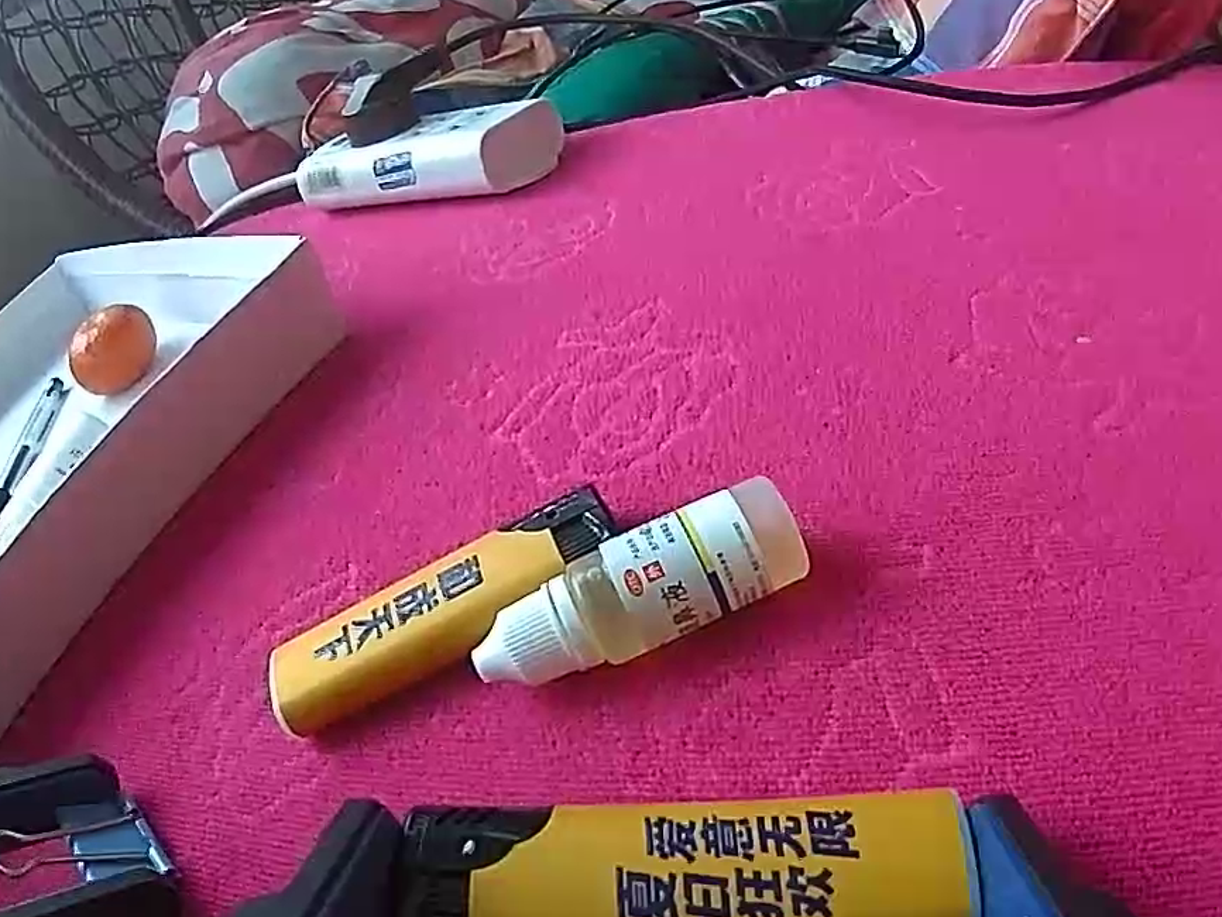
Is the small dropper bottle more than 1 centimeter in width? Answer yes or no.
=> yes
What size is the small dropper bottle along its longest edge (centimeters)? Use a full sentence.
=> Based on the photo, the length of the small dropper bottle is estimated at 6.2 centimeters.
distance from camera to the yellow lighter at (690,885) (centimeters)? Use a full sentence.
=> From where the picture was taken, the yellow lighter at (690,885) is about 10.8 centimeters away.
The shallow white cardboard tray or the small dropper bottle, farther from camera? Use a full sentence.
=> Comparing the small dropper bottle and the shallow white cardboard tray, the more distant object is the shallow white cardboard tray.
